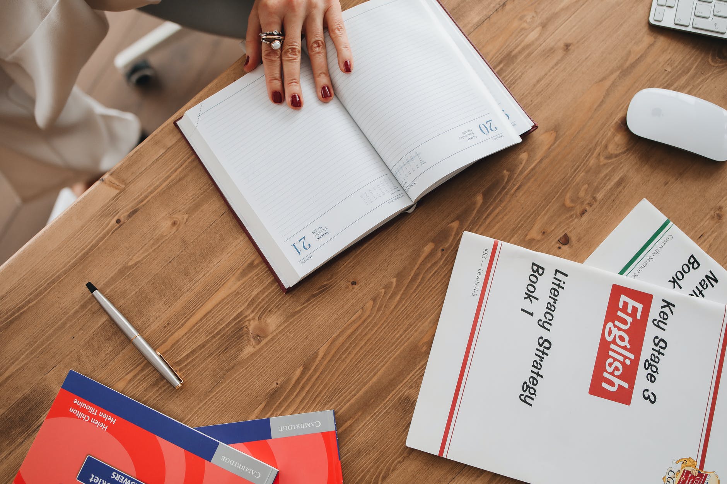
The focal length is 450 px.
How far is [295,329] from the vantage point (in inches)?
22.8

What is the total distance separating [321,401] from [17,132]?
0.74m

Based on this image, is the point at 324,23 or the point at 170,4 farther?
the point at 170,4

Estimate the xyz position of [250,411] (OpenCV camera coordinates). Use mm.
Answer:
(-141, 213, 561)

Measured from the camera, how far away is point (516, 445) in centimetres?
54

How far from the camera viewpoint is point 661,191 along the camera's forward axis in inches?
23.8

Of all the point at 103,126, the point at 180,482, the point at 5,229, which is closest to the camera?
the point at 180,482

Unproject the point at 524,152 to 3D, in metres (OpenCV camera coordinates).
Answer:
(0.22, -0.12, 0.62)

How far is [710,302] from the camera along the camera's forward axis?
0.56m

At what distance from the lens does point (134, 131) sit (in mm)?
1090

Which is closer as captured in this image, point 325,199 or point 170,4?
point 325,199

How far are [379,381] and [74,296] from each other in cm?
41

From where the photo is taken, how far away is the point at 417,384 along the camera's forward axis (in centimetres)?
56

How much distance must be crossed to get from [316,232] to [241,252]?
111mm

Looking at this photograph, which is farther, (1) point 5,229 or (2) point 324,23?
(1) point 5,229

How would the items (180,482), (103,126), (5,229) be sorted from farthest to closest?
(5,229)
(103,126)
(180,482)

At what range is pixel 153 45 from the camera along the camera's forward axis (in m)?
1.28

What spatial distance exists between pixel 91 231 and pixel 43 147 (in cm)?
40

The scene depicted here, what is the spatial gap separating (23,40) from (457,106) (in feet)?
2.03

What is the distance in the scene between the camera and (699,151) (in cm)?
60

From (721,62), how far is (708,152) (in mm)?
154

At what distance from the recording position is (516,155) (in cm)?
62

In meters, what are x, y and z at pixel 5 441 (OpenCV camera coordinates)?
(-0.44, 0.25, 0.55)
